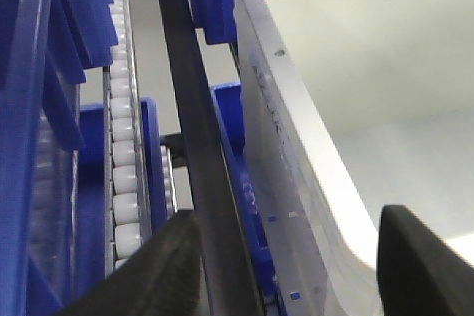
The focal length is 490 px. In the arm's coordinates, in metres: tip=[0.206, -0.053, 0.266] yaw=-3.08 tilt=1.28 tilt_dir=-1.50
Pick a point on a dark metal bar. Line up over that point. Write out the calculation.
Dark metal bar: at (198, 149)
Where the gripper would land: below the picture
Offset right in the picture ≈ -0.090 m
Offset up in the picture ≈ 0.295 m
Picture right, in the arm's axes = (cos(yaw), sin(yaw)) = (cos(-3.08), sin(-3.08)) = (-0.998, -0.062)
Picture up, in the arm's axes = (-sin(yaw), cos(yaw)) = (0.062, -0.998)
Move = offset right × picture right + offset up × picture up = -0.090 × (-0.998, -0.062) + 0.295 × (0.062, -0.998) = (0.108, -0.289) m
Goal = tip + move = (0.206, -0.053) + (0.108, -0.289) = (0.314, -0.342) m
Length of the move = √(0.108² + (-0.289)²) = 0.309 m
Lined up before the move (within 0.02 m)? 0.309 ≥ 0.02, so no
